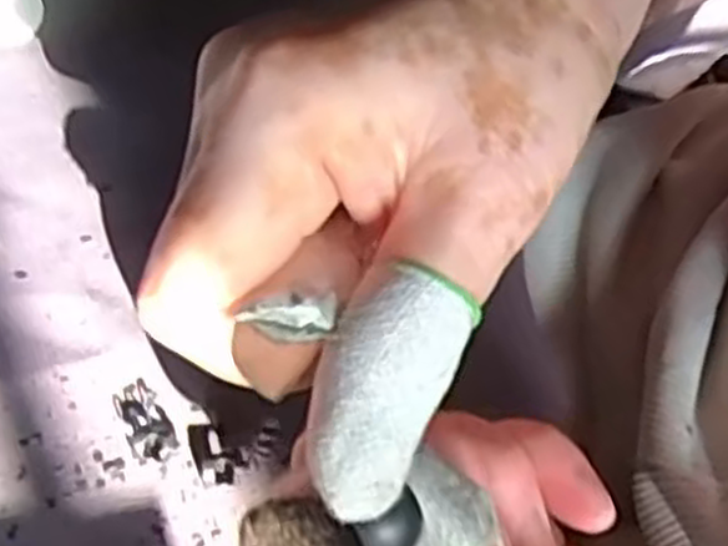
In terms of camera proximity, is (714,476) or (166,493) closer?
(166,493)

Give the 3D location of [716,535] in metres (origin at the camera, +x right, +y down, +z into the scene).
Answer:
(0.110, 0.081, 0.321)

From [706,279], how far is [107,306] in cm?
20.6

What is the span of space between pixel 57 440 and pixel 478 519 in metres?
0.150

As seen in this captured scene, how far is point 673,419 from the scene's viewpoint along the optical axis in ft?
1.100

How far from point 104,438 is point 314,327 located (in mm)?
142

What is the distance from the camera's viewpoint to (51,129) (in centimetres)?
32.6

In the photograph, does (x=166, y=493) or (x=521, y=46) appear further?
(x=166, y=493)

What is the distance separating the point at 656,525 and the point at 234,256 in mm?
229

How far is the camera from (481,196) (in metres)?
0.172

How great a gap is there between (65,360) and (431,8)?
169 mm

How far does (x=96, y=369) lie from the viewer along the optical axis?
11.46 inches

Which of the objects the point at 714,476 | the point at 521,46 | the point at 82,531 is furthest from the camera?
the point at 714,476

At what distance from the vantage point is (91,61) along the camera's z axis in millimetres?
340

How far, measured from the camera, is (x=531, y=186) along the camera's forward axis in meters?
0.176

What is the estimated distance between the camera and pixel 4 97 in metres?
0.330

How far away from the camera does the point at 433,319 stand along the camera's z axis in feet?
0.535

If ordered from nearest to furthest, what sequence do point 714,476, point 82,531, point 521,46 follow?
point 521,46, point 82,531, point 714,476

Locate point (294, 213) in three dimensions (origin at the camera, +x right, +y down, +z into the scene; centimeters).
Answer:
(-1.2, -1.0, 16.7)

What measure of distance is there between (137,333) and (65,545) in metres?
0.061

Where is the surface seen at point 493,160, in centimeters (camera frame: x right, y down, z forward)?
(2.3, -2.0, 17.3)

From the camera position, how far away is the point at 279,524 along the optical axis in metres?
0.167
